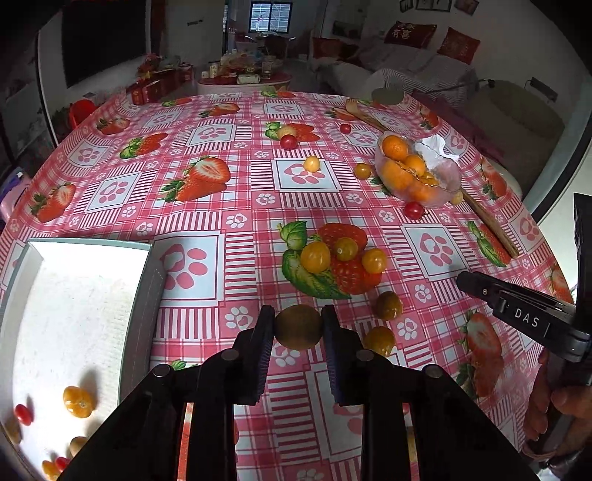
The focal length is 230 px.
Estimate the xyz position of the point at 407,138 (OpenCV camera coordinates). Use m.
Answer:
(0.157, -0.165, 0.271)

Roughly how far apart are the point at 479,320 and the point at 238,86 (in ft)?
5.446

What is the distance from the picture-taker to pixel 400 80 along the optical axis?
1001mm

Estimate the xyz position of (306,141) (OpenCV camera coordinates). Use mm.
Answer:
(12, -168, 313)

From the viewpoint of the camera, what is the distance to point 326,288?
6.89 inches

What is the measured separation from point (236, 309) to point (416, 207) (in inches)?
8.19

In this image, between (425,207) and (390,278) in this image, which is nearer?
(390,278)

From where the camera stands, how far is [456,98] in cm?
100.9

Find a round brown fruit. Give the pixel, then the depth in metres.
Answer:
(298, 328), 0.105 metres

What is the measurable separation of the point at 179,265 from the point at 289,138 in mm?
212

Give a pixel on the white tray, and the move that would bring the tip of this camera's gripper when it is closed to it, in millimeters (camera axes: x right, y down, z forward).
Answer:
(146, 285), offset (-100, -13, -5)

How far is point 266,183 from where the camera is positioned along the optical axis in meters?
0.242

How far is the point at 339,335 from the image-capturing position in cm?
8.6

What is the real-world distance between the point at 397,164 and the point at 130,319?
267 millimetres

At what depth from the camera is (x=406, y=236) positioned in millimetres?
220

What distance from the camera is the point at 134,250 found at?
0.448 feet

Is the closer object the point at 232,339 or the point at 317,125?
the point at 232,339

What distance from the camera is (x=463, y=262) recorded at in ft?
0.686

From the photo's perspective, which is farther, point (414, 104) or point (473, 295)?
point (414, 104)
